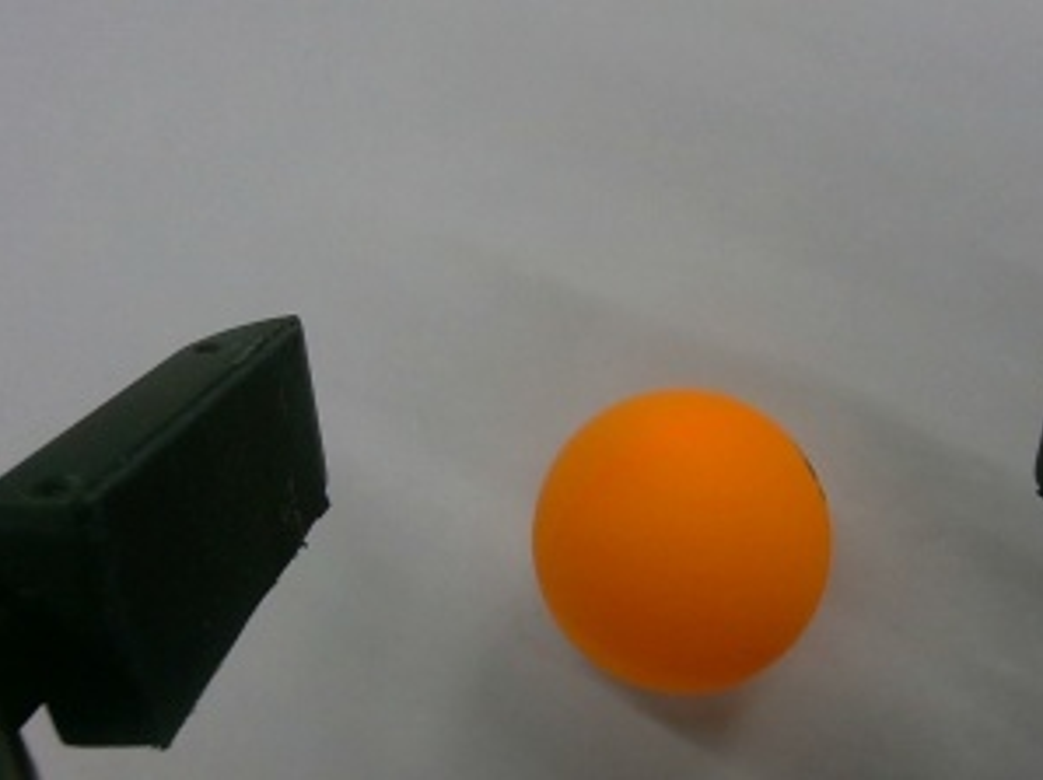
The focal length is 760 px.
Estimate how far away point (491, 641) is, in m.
0.125
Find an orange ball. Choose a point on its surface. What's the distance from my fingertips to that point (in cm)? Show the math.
Where the fingertips would meet: pixel (685, 404), depth ~ 11.2 cm
Orange ball: pixel (684, 540), depth ~ 9.4 cm
Ahead = object depth - fingertip depth = 9.4 - 11.2 = -1.8 cm
Right of the fingertips ~ -0.2 cm
Down from the fingertips ~ 1.6 cm
Distance = sqrt(ahead**2 + right**2 + down**2) = sqrt((-1.8)**2 + (-0.2)**2 + 1.6**2) = 2.4 cm
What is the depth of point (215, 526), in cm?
7.1
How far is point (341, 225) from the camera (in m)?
0.159
